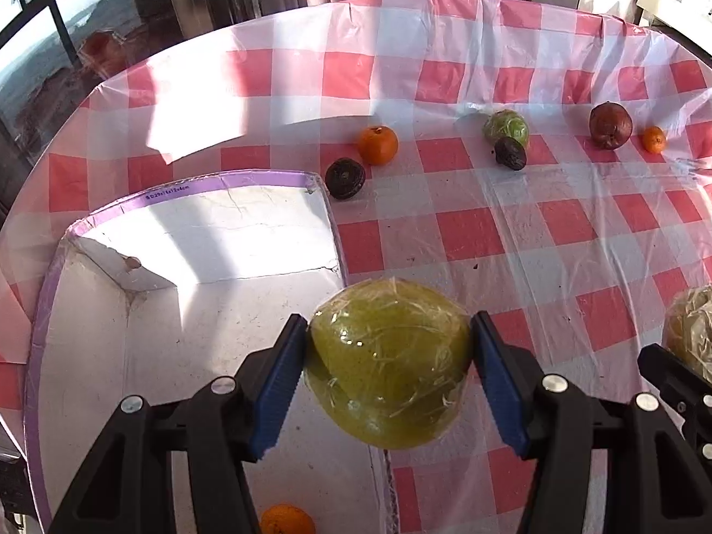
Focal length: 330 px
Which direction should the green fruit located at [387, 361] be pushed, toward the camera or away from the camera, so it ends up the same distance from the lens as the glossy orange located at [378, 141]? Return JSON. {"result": "away from the camera"}
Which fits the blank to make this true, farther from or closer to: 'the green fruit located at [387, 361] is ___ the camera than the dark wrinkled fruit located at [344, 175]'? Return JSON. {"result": "closer to"}
